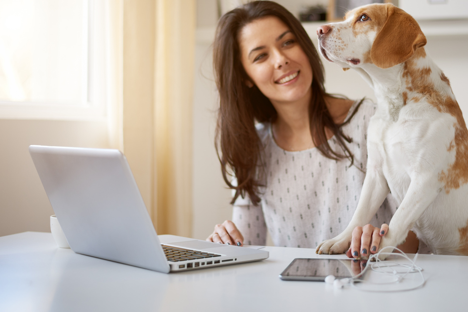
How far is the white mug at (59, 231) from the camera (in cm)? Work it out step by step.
Edges: (50, 216), (65, 248)
Real span ~ 7.8 cm
Span in pixels = sqrt((65 - 50)**2 + (248 - 216)**2) = 35 px
Focal length ~ 480 px
Depth = focal length * real span / span in pixels = 480 * 7.8 / 35 = 107.0 cm
